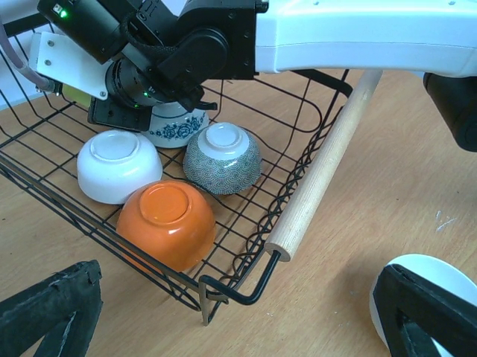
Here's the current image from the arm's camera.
Query: Check which of the orange bowl at x=165, y=223 and the grey speckled bowl at x=222, y=158 is farther from the camera. Tell me briefly.
Result: Looks like the grey speckled bowl.
Query: Check which of the blue-and-white bowl at x=173, y=125 and the white bowl at x=118, y=164 is farther from the camera. Tell me briefly.
Result: Looks like the blue-and-white bowl.
Query: I'm about to grab the grey speckled bowl at x=222, y=158. How wide is it, in inches? A rough figure will do. Answer in a sentence.
Result: That'd be about 4 inches.
